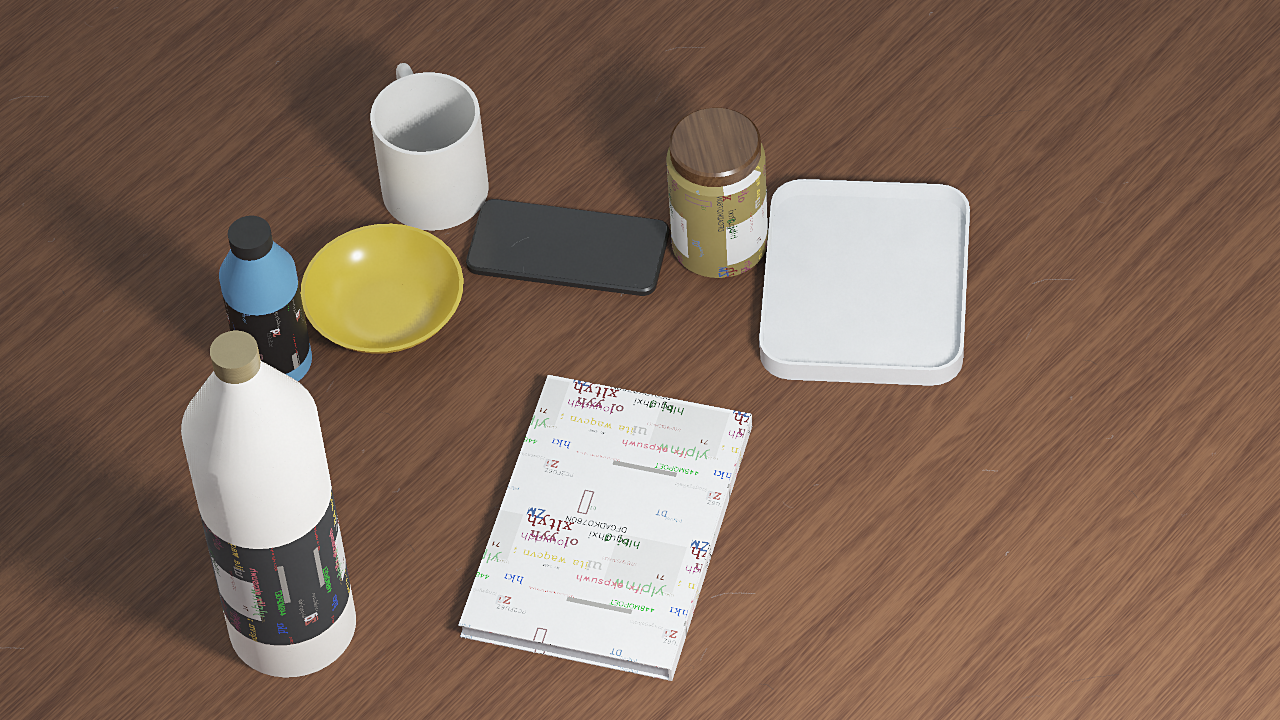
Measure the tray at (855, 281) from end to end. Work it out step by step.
True size ~ 14.6 cm
Endpoints: (765, 277), (965, 286)
Size in pixels = sqrt((965 - 765)**2 + (286 - 277)**2) = 200 px
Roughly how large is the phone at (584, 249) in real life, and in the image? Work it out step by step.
True size ~ 14.2 cm
Endpoints: (473, 235), (662, 259)
Size in pixels = sqrt((662 - 473)**2 + (259 - 235)**2) = 191 px
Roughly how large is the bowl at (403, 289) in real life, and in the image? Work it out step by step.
True size ~ 11.7 cm
Endpoints: (301, 289), (462, 289)
Size in pixels = 462 - 301 = 161 px
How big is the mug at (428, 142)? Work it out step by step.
True size ~ 11.6 cm
Endpoints: (420, 73), (439, 229)
Size in pixels = sqrt((439 - 420)**2 + (229 - 73)**2) = 157 px
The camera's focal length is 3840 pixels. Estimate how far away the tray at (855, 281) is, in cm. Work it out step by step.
Depth = focal length * true size / size in pixels = 3840 * 14.6 / 200 = 280.3 cm
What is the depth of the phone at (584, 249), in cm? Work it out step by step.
Depth = focal length * true size / size in pixels = 3840 * 14.2 / 191 = 285.5 cm
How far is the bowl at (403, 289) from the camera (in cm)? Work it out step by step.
Depth = focal length * true size / size in pixels = 3840 * 11.7 / 161 = 279.1 cm
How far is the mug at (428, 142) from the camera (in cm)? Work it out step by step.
Depth = focal length * true size / size in pixels = 3840 * 11.6 / 157 = 283.7 cm
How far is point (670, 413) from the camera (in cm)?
271.9
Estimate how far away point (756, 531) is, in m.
2.672
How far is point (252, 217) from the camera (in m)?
2.674
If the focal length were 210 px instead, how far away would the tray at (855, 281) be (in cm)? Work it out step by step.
Depth = focal length * true size / size in pixels = 210 * 14.6 / 200 = 15.3 cm
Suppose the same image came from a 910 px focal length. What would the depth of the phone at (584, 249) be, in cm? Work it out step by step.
Depth = focal length * true size / size in pixels = 910 * 14.2 / 191 = 67.7 cm
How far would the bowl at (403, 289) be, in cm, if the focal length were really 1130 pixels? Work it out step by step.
Depth = focal length * true size / size in pixels = 1130 * 11.7 / 161 = 82.1 cm
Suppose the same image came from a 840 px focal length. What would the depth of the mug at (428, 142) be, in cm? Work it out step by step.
Depth = focal length * true size / size in pixels = 840 * 11.6 / 157 = 62.1 cm
